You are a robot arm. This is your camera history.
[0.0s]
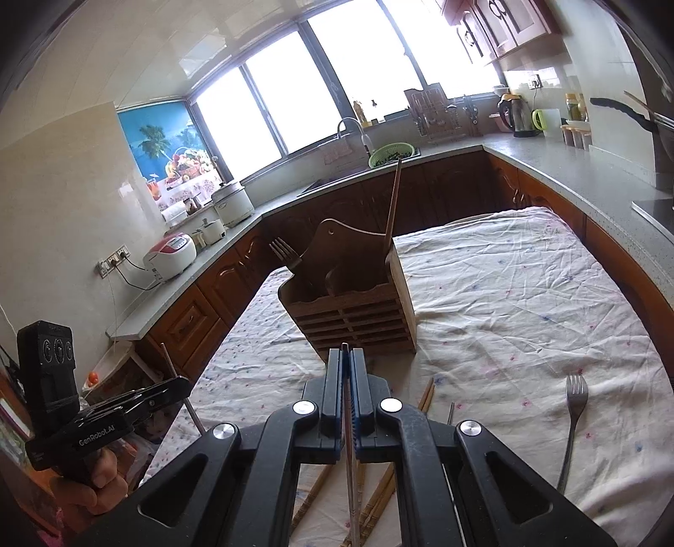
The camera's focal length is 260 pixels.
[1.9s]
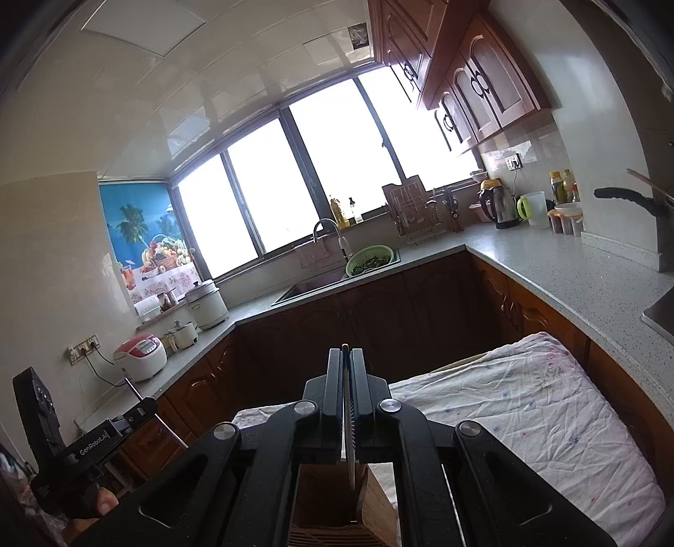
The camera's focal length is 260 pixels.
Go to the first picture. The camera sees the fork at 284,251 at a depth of thirty-five centimetres.
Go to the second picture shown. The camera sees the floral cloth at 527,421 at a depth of twenty-eight centimetres.
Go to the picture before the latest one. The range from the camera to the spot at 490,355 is twenty-seven centimetres.
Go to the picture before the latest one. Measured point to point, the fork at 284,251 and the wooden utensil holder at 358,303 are thirteen centimetres apart.
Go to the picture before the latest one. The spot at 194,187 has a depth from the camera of one hundred eighty-nine centimetres.
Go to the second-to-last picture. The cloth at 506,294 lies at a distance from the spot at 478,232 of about twenty-one centimetres.
